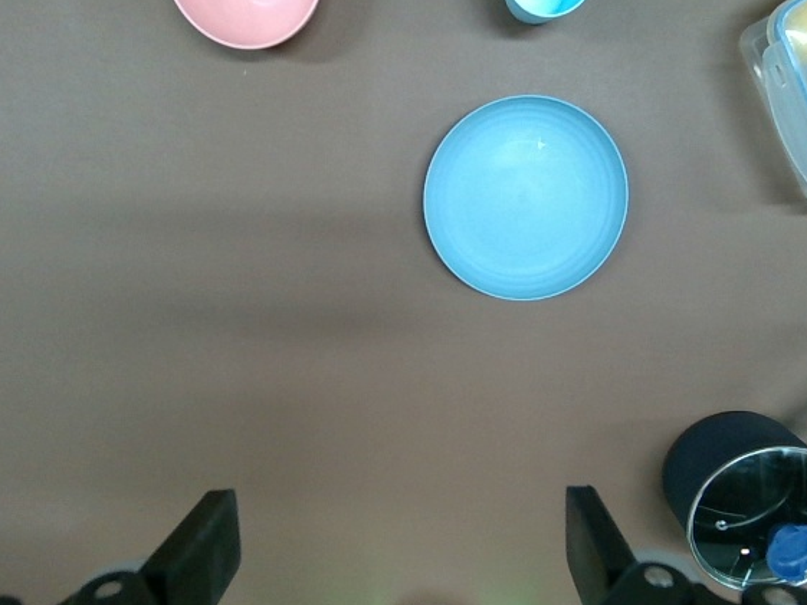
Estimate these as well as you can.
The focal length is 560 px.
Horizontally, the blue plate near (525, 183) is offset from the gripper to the right.
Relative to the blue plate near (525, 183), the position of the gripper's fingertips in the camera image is lower.
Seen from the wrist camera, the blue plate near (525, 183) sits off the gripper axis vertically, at 12.3 cm up.
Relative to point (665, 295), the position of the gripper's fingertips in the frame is lower.
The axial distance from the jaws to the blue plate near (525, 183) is 40.9 cm.
